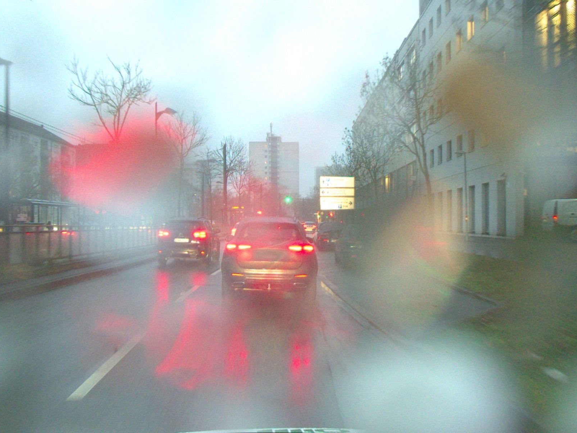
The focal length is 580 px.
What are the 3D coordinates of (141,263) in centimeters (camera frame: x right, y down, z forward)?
(-495, 151, 1951)

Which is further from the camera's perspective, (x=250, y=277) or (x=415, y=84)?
(x=415, y=84)

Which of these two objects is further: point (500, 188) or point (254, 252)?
point (500, 188)

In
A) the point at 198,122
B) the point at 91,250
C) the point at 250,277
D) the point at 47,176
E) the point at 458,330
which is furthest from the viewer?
the point at 47,176

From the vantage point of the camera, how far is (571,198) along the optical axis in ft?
87.0

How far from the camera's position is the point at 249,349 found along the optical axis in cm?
1025

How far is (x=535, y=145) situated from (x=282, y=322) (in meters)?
25.7

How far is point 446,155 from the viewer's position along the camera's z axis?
145ft

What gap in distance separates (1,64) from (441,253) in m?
14.6

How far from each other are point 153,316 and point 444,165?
38.4 metres

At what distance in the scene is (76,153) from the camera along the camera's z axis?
48.6 m

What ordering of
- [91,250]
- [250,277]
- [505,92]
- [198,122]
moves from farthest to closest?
[198,122] → [505,92] → [91,250] → [250,277]

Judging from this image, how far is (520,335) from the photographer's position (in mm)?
6978

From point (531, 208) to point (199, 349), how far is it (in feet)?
85.2

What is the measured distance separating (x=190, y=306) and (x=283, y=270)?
5.74 ft

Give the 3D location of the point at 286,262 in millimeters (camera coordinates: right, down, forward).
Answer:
(-43, 788, 10461)

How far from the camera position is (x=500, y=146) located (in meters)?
32.8

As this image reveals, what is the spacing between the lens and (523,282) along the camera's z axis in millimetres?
11919

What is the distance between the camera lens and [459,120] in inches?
1604

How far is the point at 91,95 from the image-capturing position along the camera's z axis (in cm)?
2151

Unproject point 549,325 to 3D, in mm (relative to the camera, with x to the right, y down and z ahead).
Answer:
(3374, 1342, 7637)

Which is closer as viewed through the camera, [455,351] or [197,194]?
[455,351]

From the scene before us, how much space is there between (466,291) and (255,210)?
490cm
